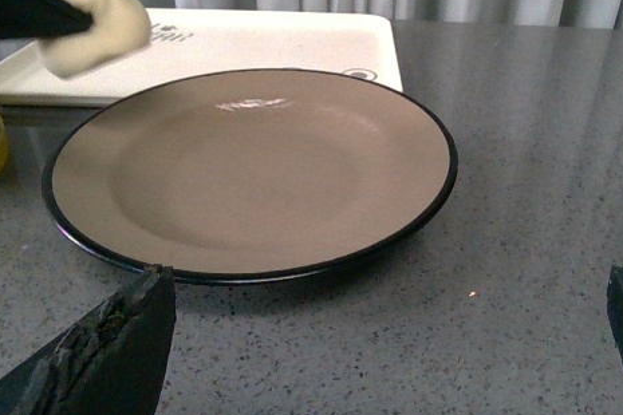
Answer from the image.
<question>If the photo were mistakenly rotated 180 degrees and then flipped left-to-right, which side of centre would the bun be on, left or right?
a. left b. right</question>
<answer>a.</answer>
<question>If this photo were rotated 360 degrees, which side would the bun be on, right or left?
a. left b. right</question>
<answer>a.</answer>
